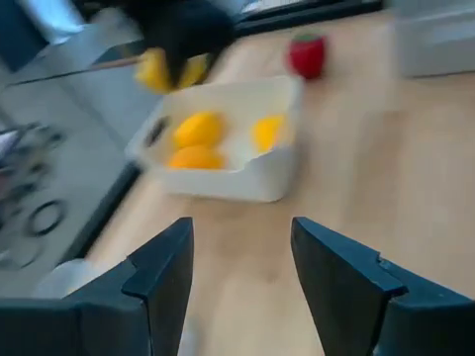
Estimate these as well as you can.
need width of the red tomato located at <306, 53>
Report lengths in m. Probably around 0.053 m.
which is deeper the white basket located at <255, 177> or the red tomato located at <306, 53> The red tomato, I'd say.
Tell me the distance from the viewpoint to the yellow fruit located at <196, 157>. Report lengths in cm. 39.5 cm from the camera.
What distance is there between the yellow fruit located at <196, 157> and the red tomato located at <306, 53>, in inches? roughly 9.2 in
